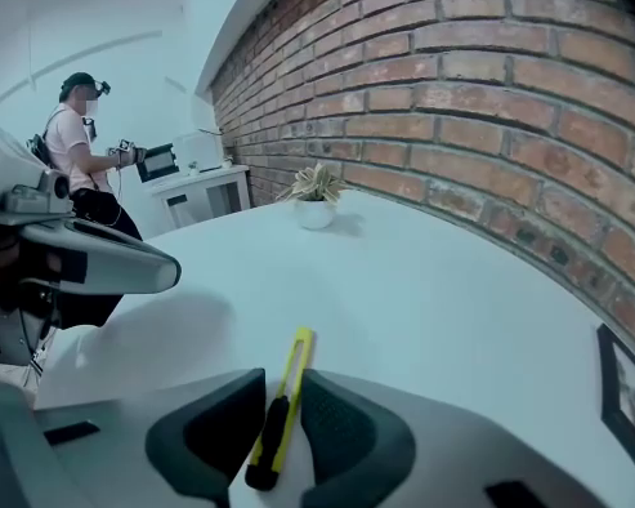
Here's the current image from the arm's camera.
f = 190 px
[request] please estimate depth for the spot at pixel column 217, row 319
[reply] 146 mm.
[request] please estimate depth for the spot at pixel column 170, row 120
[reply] 1235 mm.
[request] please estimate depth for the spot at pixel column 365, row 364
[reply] 116 mm.
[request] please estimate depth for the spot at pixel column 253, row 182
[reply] 1073 mm.
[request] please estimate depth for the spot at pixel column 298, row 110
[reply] 574 mm.
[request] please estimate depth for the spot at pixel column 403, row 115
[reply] 336 mm.
